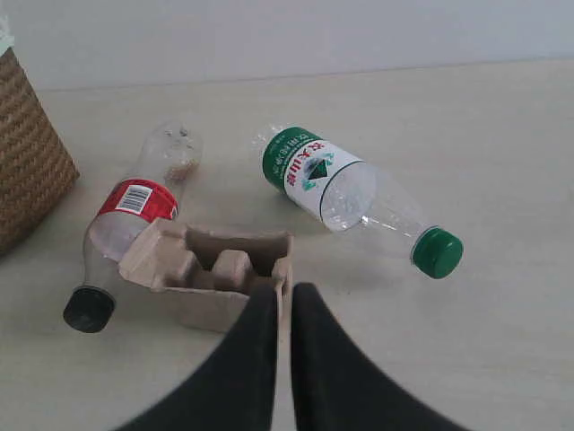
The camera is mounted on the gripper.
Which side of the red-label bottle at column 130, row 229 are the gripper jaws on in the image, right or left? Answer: Right
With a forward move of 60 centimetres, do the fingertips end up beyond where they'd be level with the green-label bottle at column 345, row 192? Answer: Yes
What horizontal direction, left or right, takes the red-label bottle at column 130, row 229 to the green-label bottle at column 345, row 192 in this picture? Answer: Right
